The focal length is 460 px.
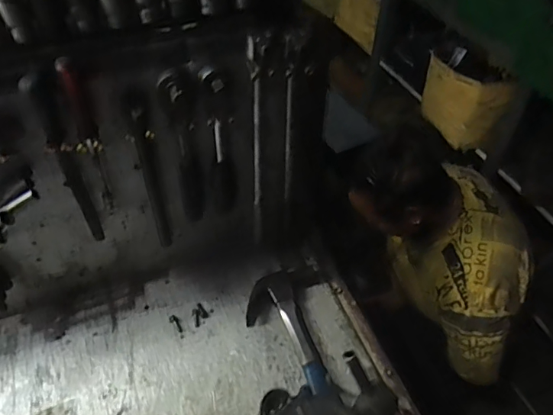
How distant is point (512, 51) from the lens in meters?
1.03

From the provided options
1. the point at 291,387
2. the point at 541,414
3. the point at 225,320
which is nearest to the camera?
the point at 291,387

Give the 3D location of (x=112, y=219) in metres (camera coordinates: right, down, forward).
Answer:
(-0.229, 0.017, 0.643)

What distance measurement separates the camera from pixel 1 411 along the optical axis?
61.8cm

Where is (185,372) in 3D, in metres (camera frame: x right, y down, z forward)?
(-0.129, 0.234, 0.651)

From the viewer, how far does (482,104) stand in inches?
44.72

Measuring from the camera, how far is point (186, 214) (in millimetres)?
668

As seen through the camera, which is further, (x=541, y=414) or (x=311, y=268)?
(x=541, y=414)

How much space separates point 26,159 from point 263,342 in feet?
1.31

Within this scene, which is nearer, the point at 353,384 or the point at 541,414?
the point at 353,384

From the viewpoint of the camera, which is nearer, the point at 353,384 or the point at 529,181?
the point at 353,384

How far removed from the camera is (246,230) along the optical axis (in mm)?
741

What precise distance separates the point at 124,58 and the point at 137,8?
0.06 m

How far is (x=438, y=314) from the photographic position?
1.05 metres

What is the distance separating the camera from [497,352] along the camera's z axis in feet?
3.27

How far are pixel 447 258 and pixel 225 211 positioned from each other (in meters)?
0.54

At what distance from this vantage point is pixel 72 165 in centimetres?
53.9

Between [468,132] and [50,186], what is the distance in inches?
40.07

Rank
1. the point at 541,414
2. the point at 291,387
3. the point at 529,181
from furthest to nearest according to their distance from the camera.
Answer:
the point at 541,414
the point at 529,181
the point at 291,387

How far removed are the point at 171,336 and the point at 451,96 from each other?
920mm

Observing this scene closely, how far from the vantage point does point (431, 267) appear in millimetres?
1020

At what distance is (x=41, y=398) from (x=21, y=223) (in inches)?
9.57

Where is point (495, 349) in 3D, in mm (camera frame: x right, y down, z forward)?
(472, 307, 993)
